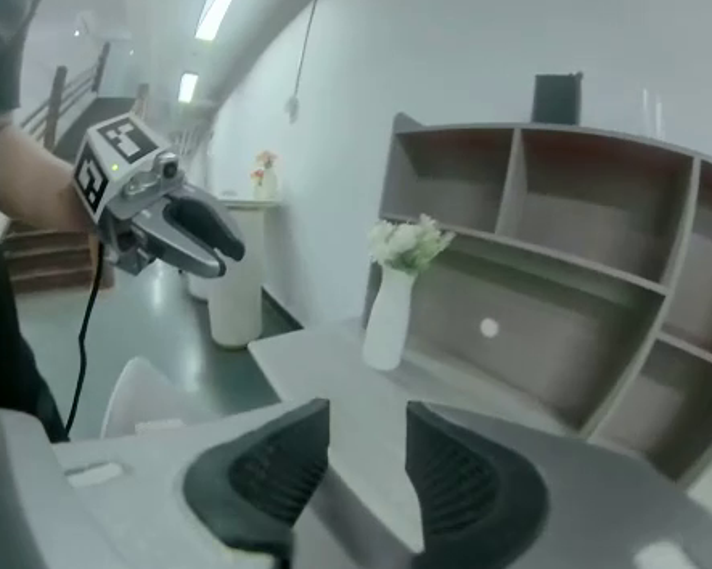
What's the distance from my viewpoint to point (503, 211) in centimetres? Tell me briefly.
=> Around 39.9 cm.
What's the distance from my viewpoint to point (322, 275) in centimetres? Tell me briefly.
=> Around 118.0 cm.
What's the distance from my viewpoint to point (179, 307) in centimetres? Tell me briefly.
=> Around 151.9 cm.
